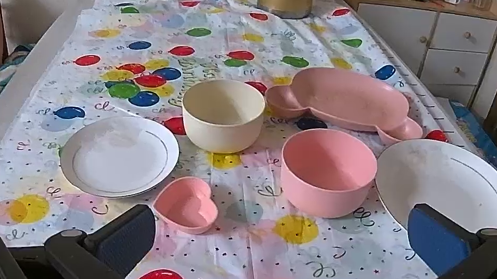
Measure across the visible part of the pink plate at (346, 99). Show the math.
True size ≈ 21.2 cm
Edges: (281, 85), (410, 118)
Apparent size = sqrt((410 - 281)^2 + (118 - 85)^2) = 133 px
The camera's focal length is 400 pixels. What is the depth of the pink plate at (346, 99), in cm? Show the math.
Depth = focal length * true size / apparent size = 400 * 21.2 / 133 = 63.8 cm
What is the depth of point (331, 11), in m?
1.015
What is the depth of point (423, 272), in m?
0.394
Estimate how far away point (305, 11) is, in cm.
98.3
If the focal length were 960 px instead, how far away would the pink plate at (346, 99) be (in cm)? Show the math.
Depth = focal length * true size / apparent size = 960 * 21.2 / 133 = 153.0 cm
